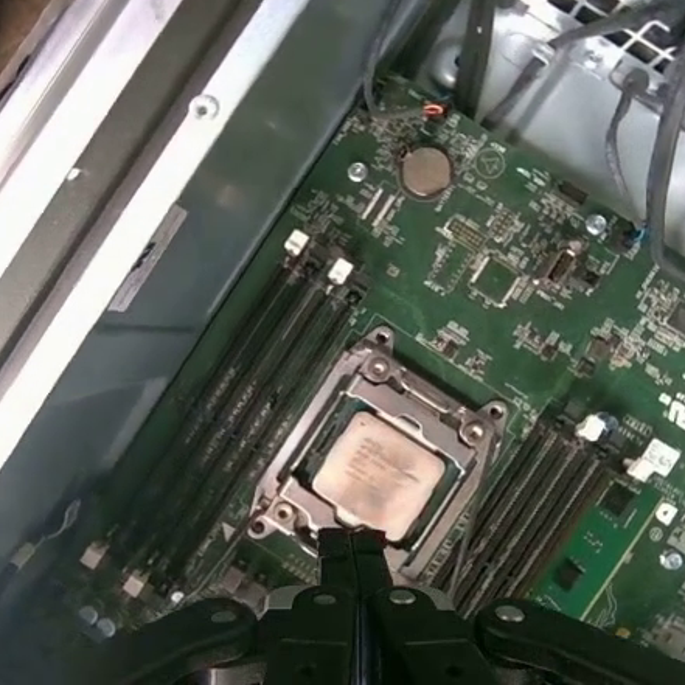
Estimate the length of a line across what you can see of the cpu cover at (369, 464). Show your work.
True span ≈ 7.8 cm
Edge pixels: (298, 419), (460, 521)
Apparent span = √((460 − 298)² + (521 − 419)²) = 191 px
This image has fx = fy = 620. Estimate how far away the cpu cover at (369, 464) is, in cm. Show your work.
Depth = focal length × true span ÷ apparent span = 620 × 7.8 ÷ 191 = 25.3 cm
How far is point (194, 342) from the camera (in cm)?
25.5
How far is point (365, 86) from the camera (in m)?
0.23
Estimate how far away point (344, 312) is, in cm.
25.2
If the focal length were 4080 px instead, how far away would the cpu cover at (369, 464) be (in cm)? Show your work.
Depth = focal length × true span ÷ apparent span = 4080 × 7.8 ÷ 191 = 166.6 cm
